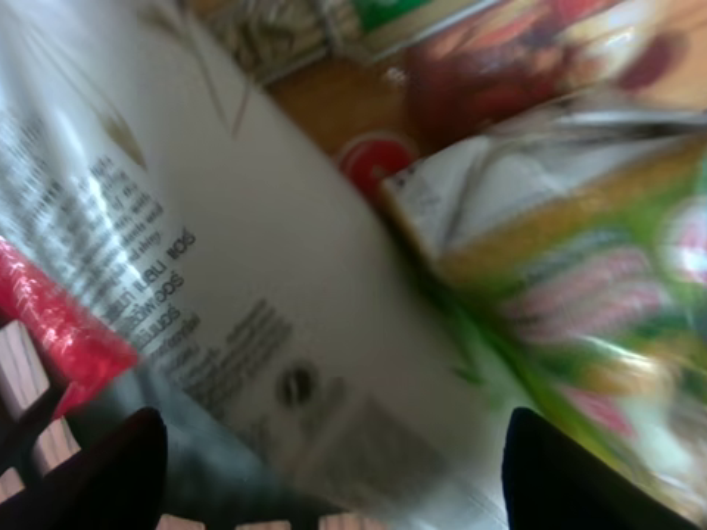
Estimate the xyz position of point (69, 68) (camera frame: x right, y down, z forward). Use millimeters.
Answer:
(-49, -34, 79)

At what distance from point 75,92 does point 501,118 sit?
89 mm

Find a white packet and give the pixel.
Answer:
(149, 252)

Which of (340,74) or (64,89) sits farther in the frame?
(340,74)

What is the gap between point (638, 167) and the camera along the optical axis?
108 millimetres

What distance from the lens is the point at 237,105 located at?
3.68 inches

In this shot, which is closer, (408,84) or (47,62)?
(47,62)

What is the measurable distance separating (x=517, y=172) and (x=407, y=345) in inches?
1.81

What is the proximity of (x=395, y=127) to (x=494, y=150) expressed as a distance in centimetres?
2.4

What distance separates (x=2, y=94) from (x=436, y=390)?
0.107 m

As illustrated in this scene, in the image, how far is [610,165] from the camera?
0.355 feet

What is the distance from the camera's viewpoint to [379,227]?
0.374 feet

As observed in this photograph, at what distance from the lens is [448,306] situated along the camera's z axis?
121mm

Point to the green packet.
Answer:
[620,280]

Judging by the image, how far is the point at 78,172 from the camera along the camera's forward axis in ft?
0.286

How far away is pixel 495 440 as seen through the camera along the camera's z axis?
11.9cm

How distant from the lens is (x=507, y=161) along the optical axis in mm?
109

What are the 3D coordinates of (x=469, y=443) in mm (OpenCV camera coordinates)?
(28, 43, 116)

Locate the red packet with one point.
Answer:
(30, 318)

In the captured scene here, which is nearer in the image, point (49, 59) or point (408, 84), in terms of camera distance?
point (49, 59)
